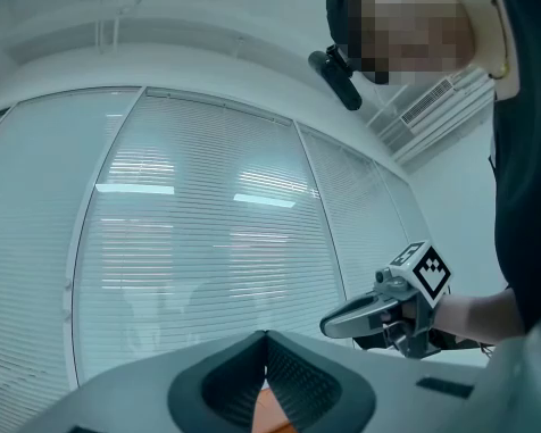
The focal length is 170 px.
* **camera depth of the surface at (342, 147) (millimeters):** 1560
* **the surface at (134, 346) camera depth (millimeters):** 342
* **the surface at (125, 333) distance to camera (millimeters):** 348
